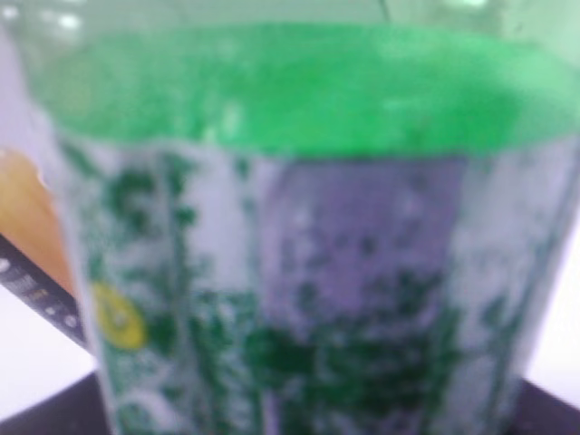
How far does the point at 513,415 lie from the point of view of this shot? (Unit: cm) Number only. 6.6
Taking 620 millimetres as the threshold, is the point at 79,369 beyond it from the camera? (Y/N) N.
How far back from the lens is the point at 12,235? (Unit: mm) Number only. 237
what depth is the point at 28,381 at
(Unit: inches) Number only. 11.1
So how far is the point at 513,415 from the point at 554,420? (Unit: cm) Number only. 0.6
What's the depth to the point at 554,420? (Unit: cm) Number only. 6.6
